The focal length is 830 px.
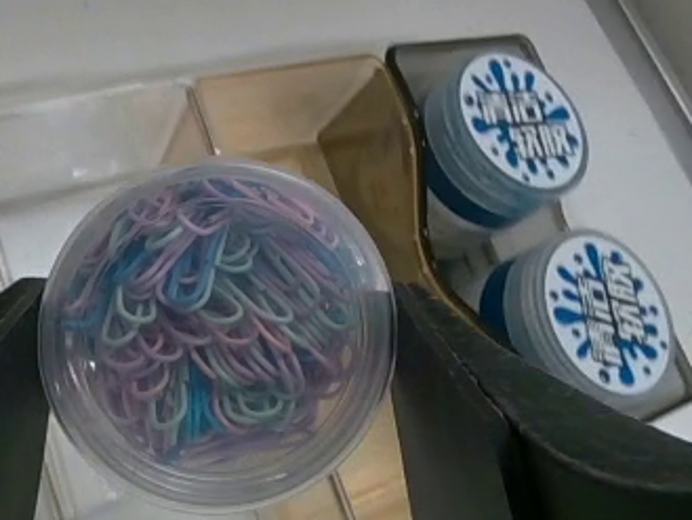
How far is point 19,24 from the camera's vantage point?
12.45 inches

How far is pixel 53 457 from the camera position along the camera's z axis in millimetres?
273

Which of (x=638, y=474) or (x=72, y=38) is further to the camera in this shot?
(x=72, y=38)

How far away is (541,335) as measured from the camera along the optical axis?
0.29m

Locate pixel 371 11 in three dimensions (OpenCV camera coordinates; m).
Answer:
(0.012, -0.122, 0.403)

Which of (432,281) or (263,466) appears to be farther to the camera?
(432,281)

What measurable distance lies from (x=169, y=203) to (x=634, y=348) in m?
0.21

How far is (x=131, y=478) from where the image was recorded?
0.13m

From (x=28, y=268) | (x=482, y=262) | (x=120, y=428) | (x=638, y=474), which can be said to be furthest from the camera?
(x=482, y=262)

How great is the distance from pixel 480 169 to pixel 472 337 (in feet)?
0.62

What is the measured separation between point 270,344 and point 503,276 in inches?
7.33

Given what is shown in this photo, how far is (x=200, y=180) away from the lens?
0.14 metres

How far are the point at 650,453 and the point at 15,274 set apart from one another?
0.26 metres

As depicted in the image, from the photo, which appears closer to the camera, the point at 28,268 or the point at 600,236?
the point at 28,268

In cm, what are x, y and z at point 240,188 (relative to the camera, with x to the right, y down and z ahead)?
(-1.8, -1.3, 14.2)

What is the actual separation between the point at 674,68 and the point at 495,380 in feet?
1.56

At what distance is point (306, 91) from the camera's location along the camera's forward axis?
1.006 ft

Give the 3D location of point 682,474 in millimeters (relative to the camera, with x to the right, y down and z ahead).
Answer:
(25, 16, 65)

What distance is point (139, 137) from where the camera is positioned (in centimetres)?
32.4

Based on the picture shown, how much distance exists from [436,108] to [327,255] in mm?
175

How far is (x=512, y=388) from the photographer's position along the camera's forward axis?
3.78 inches

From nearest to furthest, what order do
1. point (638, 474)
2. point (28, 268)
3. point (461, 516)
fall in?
point (638, 474) < point (461, 516) < point (28, 268)

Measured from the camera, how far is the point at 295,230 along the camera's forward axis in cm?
14.3
